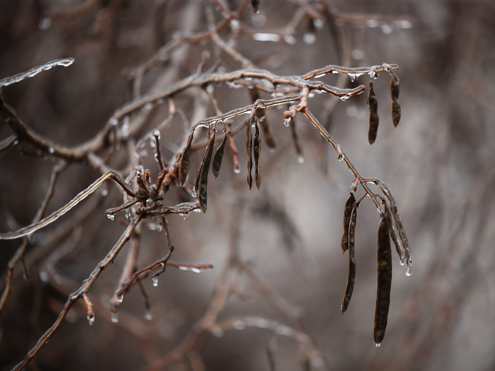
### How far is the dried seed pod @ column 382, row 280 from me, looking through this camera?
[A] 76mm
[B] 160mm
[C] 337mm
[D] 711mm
[C] 337mm

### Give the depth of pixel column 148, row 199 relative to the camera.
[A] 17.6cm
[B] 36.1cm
[B] 36.1cm

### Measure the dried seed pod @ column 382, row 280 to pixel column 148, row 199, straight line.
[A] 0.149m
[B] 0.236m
[A] 0.149m

